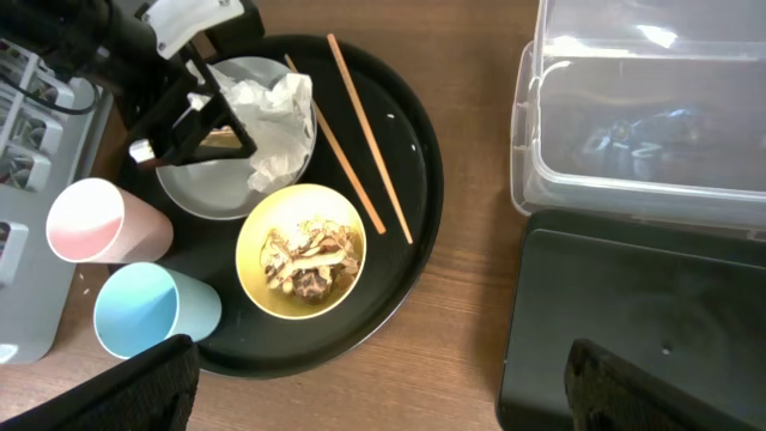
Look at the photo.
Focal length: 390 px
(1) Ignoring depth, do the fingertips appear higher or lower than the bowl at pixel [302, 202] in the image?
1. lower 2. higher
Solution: 1
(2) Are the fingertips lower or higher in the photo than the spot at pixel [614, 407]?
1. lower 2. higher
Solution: 2
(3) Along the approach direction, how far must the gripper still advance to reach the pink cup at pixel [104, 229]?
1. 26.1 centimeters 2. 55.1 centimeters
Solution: 1
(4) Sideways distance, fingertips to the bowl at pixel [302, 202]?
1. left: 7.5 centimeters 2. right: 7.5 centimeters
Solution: 1
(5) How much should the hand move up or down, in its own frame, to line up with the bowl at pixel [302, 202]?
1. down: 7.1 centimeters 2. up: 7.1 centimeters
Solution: 1
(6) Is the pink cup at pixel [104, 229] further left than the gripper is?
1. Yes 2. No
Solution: 1
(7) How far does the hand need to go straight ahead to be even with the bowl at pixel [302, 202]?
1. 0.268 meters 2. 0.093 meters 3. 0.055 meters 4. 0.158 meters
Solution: 1
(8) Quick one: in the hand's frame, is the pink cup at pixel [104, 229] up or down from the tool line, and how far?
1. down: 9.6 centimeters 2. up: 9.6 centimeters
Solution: 1
